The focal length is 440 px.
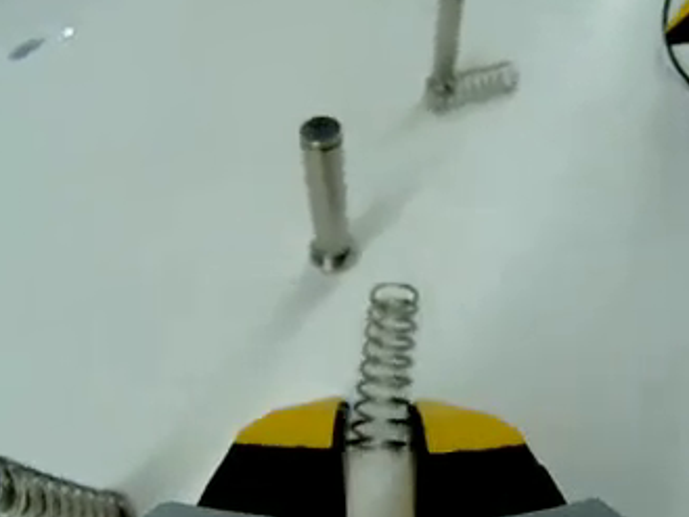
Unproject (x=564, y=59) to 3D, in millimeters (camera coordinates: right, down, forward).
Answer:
(141, -123, 237)

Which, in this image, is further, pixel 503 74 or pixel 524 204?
pixel 503 74

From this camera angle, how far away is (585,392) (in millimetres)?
126

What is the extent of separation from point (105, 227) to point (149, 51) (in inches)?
6.16

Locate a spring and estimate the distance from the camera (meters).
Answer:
(384, 346), 0.140 meters

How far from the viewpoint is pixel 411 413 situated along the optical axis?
0.110 m

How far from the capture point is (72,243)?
0.167 m

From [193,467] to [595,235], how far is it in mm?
169

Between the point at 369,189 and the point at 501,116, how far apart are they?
0.084 metres

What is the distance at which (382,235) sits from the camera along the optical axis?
166mm

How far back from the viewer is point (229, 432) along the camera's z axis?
0.126 m

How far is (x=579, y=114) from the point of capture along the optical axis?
0.205 meters

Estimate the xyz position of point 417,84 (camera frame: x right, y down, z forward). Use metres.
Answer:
(0.039, -0.092, 0.221)

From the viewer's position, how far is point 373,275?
0.156 meters

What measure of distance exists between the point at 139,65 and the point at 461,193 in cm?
21.9

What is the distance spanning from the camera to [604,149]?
7.45 inches

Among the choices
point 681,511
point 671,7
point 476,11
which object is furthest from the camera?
point 671,7

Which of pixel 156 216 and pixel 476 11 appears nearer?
pixel 156 216
